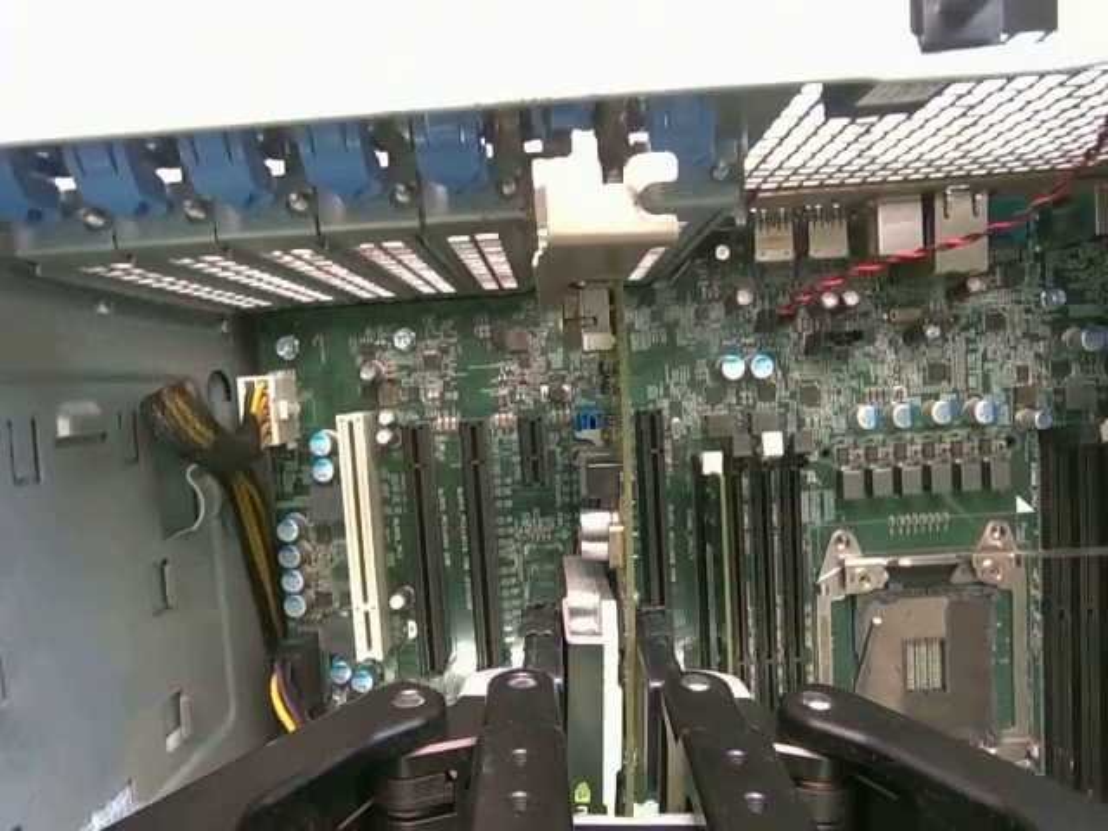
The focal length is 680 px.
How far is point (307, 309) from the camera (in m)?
0.239
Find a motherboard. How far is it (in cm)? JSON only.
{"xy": [849, 454], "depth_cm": 24.0}
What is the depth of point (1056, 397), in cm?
23.9
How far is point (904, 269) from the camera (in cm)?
22.5
